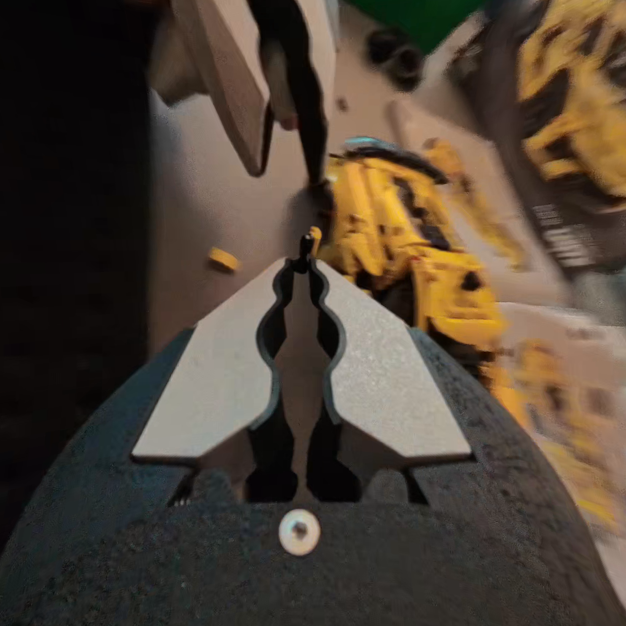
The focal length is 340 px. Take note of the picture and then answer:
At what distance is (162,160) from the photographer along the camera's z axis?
21.5 centimetres

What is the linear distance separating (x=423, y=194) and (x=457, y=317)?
4.43 inches

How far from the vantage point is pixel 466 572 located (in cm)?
4.8

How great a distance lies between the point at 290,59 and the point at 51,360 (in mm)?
163

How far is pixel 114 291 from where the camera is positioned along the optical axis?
154 millimetres

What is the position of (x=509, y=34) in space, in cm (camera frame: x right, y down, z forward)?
(27.0, -38.6, 45.4)

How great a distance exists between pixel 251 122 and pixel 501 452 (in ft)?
0.398

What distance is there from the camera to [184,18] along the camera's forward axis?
0.357 feet

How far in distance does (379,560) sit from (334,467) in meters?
0.160

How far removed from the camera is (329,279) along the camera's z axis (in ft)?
0.383

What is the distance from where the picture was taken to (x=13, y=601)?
0.155 feet

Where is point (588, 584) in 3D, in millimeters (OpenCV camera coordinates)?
(39, 38, 50)

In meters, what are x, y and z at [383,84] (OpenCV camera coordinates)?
(0.086, -0.284, 0.407)

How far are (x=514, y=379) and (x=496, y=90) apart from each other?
0.424 metres

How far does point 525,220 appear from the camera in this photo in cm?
47.1

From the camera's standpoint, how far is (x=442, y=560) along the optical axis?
0.049 m

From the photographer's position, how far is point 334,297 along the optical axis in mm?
108

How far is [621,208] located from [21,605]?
0.551m
